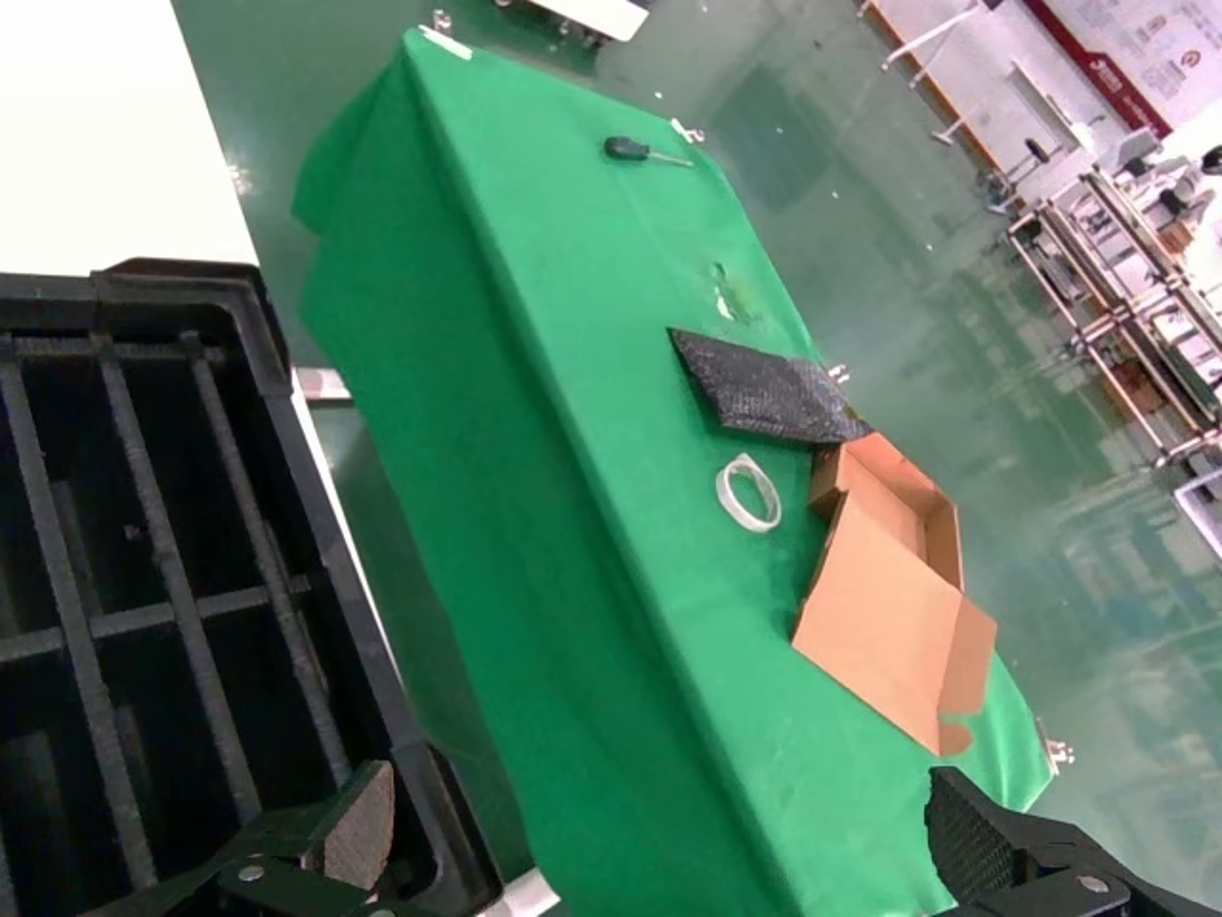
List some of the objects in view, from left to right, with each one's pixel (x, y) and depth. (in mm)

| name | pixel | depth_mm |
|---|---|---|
| black plastic crate | [193, 648] | 316 |
| screwdriver | [619, 148] | 1112 |
| white tape roll | [743, 463] | 896 |
| open cardboard box | [886, 614] | 881 |
| metal cart | [1138, 316] | 5510 |

